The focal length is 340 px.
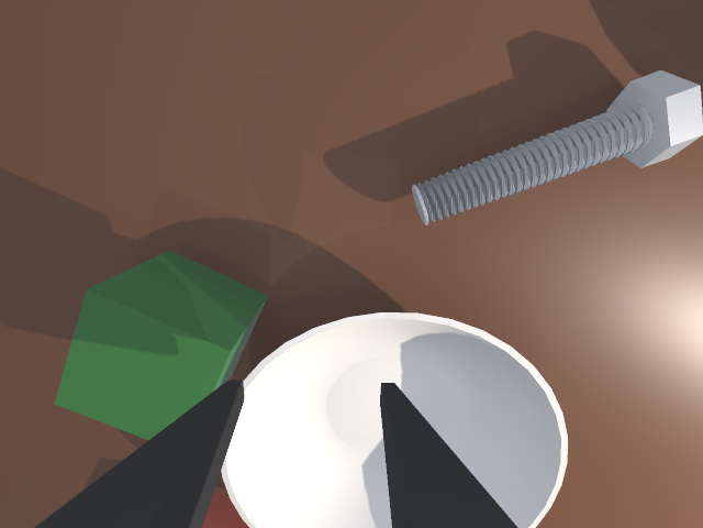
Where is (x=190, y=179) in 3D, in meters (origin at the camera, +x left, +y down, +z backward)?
(0.080, -0.042, -0.167)

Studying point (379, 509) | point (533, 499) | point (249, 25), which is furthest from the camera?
point (379, 509)

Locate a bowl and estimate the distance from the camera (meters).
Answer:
(334, 422), 0.203 meters

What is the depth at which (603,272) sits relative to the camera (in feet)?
0.579

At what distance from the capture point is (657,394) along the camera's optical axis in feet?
0.648

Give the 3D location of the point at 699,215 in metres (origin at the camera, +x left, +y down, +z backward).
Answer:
(-0.172, -0.024, -0.167)

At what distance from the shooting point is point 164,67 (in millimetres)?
153

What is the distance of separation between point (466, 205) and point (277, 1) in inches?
4.69

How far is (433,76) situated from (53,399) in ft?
0.926

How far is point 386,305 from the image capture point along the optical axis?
0.605ft

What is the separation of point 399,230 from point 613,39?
122 millimetres

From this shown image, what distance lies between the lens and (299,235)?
0.571ft

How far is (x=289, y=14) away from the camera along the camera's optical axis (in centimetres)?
14.6

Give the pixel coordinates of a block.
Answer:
(156, 343)

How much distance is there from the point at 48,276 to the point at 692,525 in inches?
16.95

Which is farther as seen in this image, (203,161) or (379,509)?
(379,509)

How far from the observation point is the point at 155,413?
0.139 meters

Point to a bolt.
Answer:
(634,127)

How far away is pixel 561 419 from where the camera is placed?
0.491 ft
